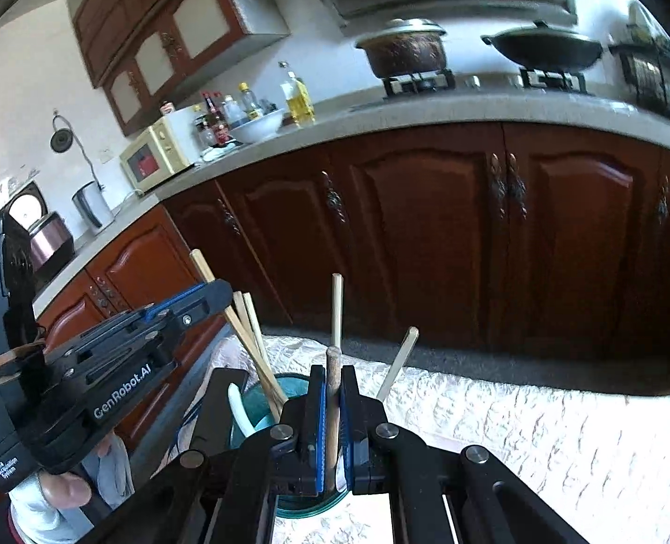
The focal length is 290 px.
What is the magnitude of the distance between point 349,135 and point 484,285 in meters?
0.50

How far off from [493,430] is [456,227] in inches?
19.59

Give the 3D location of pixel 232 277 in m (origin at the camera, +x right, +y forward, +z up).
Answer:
(-0.425, 1.149, -0.018)

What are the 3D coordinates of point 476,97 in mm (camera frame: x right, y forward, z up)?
(260, 415, 328)

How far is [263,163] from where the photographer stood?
0.72 m

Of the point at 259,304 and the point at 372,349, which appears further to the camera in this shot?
the point at 259,304

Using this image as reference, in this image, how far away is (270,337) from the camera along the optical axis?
0.43 metres

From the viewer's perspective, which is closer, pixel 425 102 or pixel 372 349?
pixel 425 102

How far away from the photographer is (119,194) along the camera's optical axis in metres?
1.24

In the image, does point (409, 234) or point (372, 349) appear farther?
point (372, 349)

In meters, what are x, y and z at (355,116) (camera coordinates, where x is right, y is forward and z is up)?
(0.043, 0.539, 0.325)

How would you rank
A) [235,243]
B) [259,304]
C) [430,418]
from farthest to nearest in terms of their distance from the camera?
1. [259,304]
2. [235,243]
3. [430,418]

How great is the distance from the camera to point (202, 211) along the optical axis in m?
0.95

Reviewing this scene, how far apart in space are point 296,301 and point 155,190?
846 millimetres

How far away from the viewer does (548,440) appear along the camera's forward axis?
188mm

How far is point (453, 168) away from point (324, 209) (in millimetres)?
351

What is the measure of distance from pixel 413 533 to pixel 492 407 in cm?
25.4

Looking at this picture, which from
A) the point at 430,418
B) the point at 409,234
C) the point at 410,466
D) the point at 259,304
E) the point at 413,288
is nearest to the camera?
the point at 410,466

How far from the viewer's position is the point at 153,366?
0.10 m

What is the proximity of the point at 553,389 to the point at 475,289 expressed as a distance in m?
0.52

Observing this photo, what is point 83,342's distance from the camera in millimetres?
117

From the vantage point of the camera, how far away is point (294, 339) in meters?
0.41

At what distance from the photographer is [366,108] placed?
56.3 centimetres
